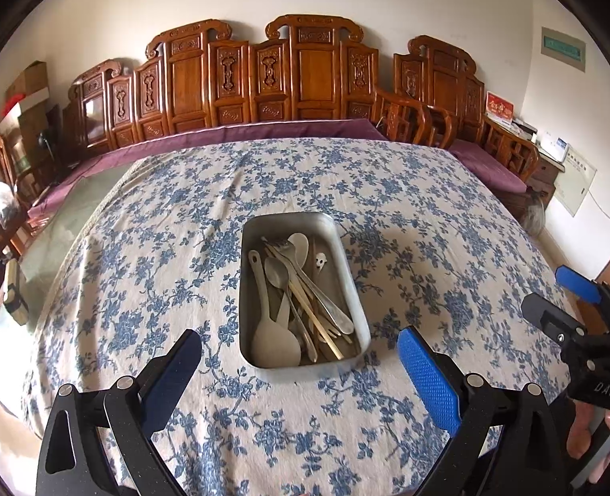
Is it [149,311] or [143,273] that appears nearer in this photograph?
[149,311]

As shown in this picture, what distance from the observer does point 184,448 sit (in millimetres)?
163

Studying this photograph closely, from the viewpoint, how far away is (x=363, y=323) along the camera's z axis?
8.96 inches

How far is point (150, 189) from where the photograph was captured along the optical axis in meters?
0.498

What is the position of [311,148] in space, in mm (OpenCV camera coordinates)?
(19, -273, 633)

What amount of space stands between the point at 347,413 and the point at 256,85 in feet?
4.549

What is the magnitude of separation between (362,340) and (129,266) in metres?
0.368

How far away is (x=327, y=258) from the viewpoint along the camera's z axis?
1.143 ft

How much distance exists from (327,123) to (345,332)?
115.4cm

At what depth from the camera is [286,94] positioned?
44.11 inches

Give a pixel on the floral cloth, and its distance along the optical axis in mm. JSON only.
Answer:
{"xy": [380, 189], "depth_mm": 493}

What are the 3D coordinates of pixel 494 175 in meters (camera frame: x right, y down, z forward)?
(0.894, -0.356, 0.863)

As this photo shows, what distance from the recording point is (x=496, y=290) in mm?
311

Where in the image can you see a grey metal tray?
(245,277)

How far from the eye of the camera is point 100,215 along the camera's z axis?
1.414 ft

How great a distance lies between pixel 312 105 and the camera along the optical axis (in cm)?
116.7

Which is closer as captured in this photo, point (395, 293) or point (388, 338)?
point (388, 338)

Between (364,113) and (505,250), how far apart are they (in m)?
1.122

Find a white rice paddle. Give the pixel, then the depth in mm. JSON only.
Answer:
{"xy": [275, 343], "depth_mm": 236}

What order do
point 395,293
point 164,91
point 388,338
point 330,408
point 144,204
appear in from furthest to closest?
point 164,91
point 144,204
point 395,293
point 388,338
point 330,408
